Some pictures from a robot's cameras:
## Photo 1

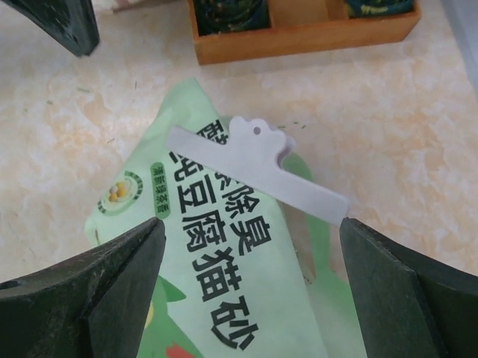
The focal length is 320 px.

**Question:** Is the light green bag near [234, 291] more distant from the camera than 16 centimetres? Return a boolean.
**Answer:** true

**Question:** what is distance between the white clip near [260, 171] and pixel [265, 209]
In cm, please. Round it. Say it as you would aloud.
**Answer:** three centimetres

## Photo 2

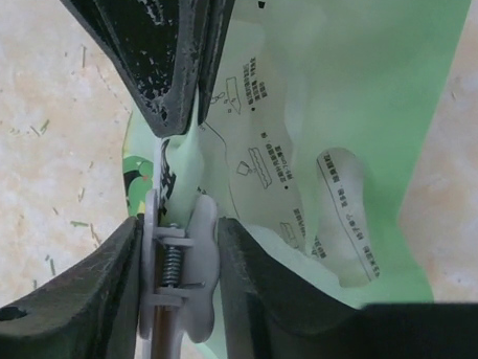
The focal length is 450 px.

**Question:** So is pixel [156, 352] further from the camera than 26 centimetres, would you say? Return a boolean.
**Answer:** false

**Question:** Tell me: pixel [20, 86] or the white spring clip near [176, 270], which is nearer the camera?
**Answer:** the white spring clip near [176, 270]

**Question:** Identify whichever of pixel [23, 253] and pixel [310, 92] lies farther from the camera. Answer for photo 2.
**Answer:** pixel [23, 253]

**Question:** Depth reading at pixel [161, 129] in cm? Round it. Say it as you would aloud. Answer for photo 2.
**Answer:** fourteen centimetres

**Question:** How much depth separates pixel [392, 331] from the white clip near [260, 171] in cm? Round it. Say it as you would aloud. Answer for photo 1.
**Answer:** thirteen centimetres

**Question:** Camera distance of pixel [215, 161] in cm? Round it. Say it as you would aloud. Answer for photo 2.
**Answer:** twenty-two centimetres

